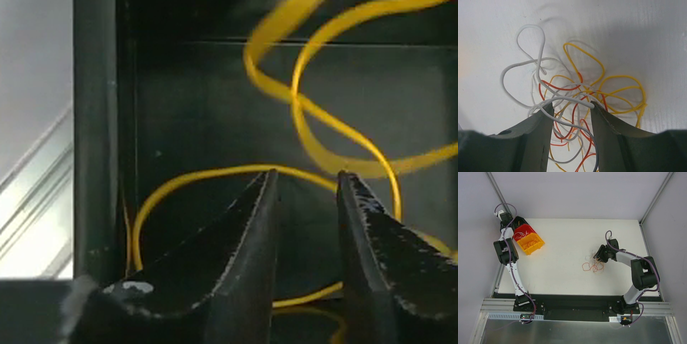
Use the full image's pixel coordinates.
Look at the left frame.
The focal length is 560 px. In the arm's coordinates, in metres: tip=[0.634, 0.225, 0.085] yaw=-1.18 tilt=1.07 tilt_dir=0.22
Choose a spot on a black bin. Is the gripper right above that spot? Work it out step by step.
Black bin: at (96, 124)
Going straight down, the gripper lands at: (261, 190)
Error right in the picture ≈ -0.053 m
Error up in the picture ≈ 0.012 m
Picture right, in the arm's axes = (cos(yaw), sin(yaw)) = (cos(-1.18), sin(-1.18)) = (0.381, -0.925)
Picture up, in the arm's axes = (-sin(yaw), cos(yaw)) = (0.925, 0.381)
Move = error right × picture right + error up × picture up = -0.053 × (0.381, -0.925) + 0.012 × (0.925, 0.381) = (-0.009, 0.054) m
Goal = tip + move = (0.634, 0.225) + (-0.009, 0.054) = (0.625, 0.279) m
Distance to move = √((-0.009)² + 0.054²) = 0.055 m
Lined up (within 0.02 m)? 0.055 ≥ 0.02, so no
